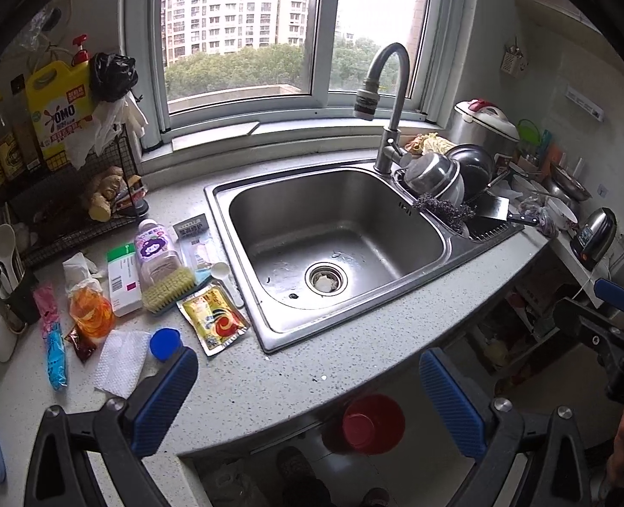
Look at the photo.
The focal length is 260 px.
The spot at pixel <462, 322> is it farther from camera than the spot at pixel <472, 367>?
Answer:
no
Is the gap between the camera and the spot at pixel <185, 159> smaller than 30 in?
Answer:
yes
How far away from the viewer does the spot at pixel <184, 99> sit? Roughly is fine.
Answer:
21 in
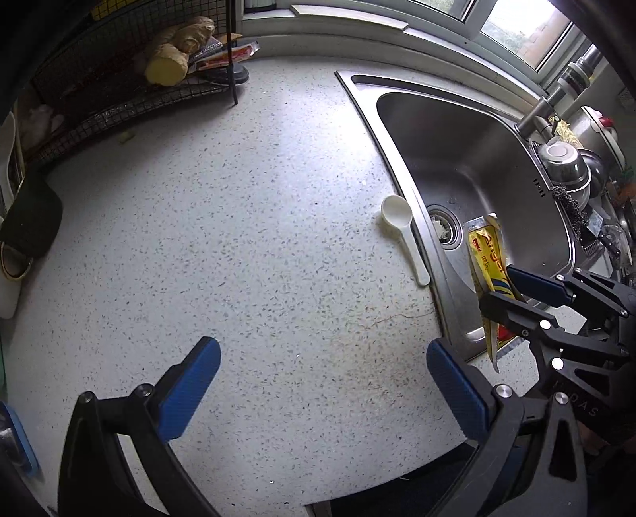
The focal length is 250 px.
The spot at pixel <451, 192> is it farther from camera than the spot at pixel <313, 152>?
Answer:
yes
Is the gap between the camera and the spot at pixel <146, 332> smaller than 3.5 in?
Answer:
no
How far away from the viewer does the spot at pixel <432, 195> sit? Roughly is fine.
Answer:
19 in
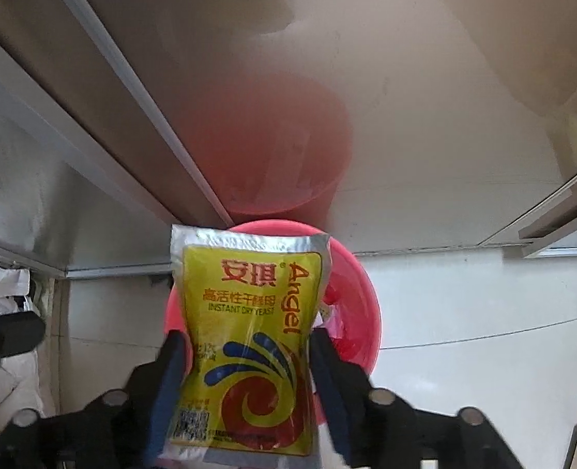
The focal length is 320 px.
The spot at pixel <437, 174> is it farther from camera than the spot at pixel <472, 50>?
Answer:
yes
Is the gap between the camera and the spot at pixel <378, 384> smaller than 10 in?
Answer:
no
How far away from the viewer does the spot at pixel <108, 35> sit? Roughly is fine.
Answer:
4 in
